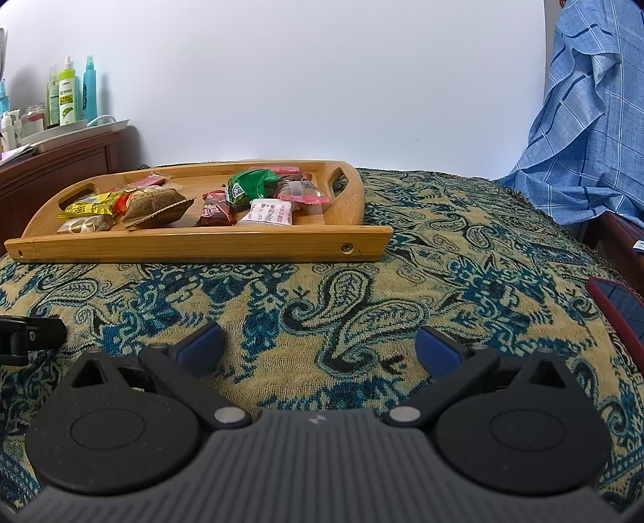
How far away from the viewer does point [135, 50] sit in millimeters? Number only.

511

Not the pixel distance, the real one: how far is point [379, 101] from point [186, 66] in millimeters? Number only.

453

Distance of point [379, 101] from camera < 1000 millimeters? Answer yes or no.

yes

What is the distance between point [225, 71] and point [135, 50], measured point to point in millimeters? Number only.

275

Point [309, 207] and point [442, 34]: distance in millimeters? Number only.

572

